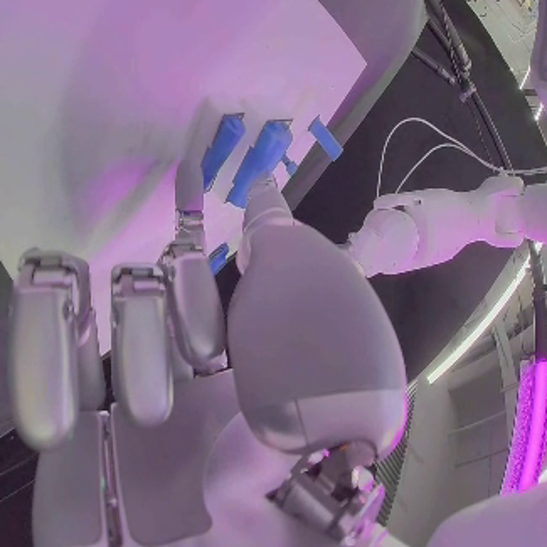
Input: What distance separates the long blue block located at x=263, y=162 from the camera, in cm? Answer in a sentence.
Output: Judging by eye, the long blue block located at x=263, y=162 is 14.4 centimeters from the camera.
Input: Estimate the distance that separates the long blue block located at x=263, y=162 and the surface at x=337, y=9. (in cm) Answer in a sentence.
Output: The Euclidean distance from the long blue block located at x=263, y=162 to the surface at x=337, y=9 measures 11.4 centimeters.
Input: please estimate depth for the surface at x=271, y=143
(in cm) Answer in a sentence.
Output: Seen from the camera, the surface at x=271, y=143 lies at a depth of 13.5 centimeters.
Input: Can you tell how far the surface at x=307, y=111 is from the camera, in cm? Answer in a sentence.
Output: The distance from the camera to the surface at x=307, y=111 is 21.3 centimeters.
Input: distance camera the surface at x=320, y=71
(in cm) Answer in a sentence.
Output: The surface at x=320, y=71 lies at roughly 17.1 centimeters from the camera.
